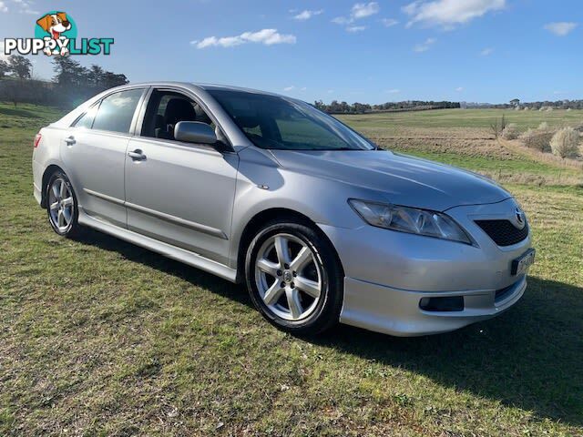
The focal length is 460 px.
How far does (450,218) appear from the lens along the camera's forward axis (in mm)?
2631

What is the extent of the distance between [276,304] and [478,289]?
129 centimetres

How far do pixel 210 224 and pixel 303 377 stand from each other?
1333mm

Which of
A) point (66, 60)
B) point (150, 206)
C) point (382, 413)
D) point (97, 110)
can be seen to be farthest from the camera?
point (66, 60)

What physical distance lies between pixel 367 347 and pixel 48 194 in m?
3.93

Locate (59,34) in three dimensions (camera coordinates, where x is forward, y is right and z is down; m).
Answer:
(36.75, -18.72, -14.90)

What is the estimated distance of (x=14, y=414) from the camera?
6.79ft

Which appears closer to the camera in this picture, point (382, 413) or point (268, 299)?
point (382, 413)

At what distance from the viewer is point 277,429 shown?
2.09 meters

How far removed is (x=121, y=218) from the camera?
13.4ft

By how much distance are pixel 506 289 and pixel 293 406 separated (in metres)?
1.59

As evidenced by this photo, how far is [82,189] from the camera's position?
445cm

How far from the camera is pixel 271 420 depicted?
214 cm

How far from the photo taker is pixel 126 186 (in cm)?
393

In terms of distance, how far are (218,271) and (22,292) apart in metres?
1.48

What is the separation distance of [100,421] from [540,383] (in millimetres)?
2321

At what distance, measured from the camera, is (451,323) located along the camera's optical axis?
104 inches

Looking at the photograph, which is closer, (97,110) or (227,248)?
(227,248)

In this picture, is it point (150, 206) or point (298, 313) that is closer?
point (298, 313)

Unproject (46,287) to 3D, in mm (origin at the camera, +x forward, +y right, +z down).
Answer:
(3516, -1890, 531)

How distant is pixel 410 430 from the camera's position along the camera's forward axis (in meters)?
2.13

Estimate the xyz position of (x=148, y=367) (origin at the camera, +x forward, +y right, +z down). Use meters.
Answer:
(2.51, -0.79, 0.82)

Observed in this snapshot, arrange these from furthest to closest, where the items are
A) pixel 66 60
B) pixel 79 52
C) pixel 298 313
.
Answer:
1. pixel 66 60
2. pixel 79 52
3. pixel 298 313
